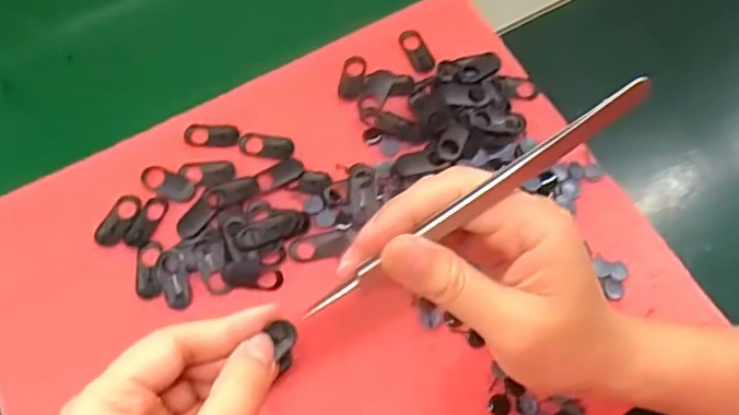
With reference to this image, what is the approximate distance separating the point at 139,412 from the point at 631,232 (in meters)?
0.271

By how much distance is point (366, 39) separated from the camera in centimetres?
38.6

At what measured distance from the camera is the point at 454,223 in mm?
234

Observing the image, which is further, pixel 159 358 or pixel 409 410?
pixel 409 410

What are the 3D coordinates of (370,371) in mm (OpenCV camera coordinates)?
(0, 83, 313)

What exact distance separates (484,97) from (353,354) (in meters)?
0.166

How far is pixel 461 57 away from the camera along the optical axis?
38.1 cm

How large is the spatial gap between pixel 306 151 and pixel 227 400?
0.554ft

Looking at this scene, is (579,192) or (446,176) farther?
(579,192)

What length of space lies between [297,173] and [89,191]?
0.378ft

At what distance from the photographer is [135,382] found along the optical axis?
0.224 meters

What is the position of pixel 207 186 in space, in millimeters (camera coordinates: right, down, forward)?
(-91, -12, 346)

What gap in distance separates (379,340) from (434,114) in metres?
0.135

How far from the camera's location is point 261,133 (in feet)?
1.177

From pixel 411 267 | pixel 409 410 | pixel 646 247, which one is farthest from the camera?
pixel 646 247

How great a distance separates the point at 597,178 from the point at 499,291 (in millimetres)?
160

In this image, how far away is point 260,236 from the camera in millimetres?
332

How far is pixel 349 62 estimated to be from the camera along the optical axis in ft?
1.241

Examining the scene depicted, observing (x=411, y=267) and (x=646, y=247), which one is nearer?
(x=411, y=267)

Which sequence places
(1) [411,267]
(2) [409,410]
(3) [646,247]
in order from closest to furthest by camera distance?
(1) [411,267] → (2) [409,410] → (3) [646,247]

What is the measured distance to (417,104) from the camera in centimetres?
36.6

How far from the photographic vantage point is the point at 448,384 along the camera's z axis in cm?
31.0

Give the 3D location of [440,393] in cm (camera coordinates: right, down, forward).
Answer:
(3.5, 9.3, 30.9)
